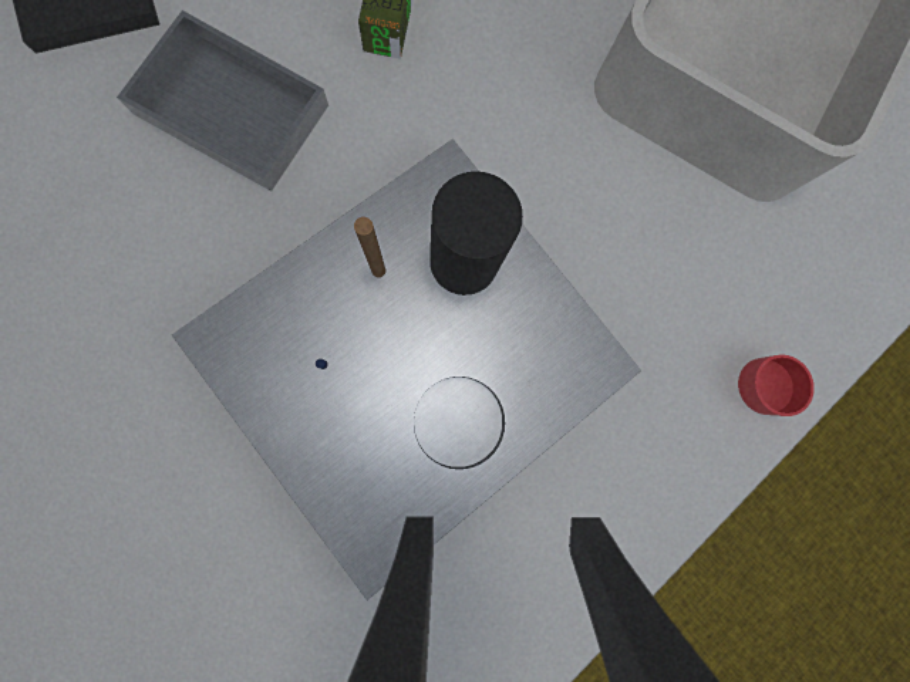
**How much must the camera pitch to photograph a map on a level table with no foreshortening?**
8 degrees

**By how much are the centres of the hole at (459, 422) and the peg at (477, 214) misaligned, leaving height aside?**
9.3 centimetres

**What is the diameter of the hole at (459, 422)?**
5.1 centimetres

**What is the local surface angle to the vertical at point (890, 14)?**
0 degrees

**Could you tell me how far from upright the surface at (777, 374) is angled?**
89 degrees

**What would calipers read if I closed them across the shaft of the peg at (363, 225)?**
0.8 centimetres

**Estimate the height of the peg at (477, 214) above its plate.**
6.9 centimetres

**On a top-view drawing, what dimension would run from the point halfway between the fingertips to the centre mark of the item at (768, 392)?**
20.2 centimetres

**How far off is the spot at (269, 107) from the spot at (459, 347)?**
19.4 centimetres

